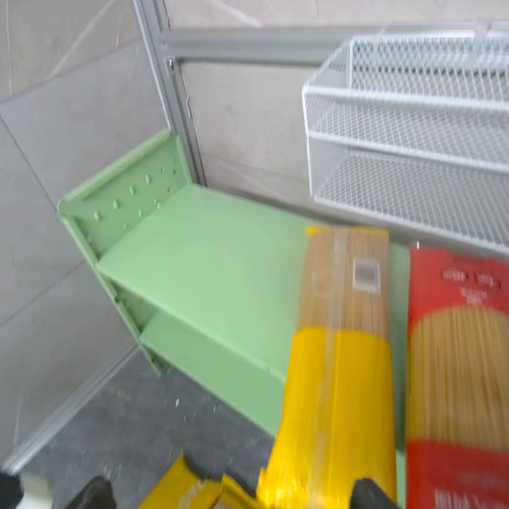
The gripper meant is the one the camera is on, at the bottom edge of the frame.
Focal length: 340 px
How far in front of the end effector tip, along its axis, is the red-ended spaghetti pack at (471, 364) (inches)? Roughly is fine. -> 5
Give the lateral move that would center the gripper on the red-ended spaghetti pack at (471, 364). [inches] Roughly is fine. -> right by 7
How far left or right of the fingertips is the yellow-ended spaghetti pack at (344, 332) (inches)? Roughly is fine. -> right by 3
Would the yellow-ended spaghetti pack at (344, 332) remain out ahead of the end effector after it moves 10 inches forward? -> No
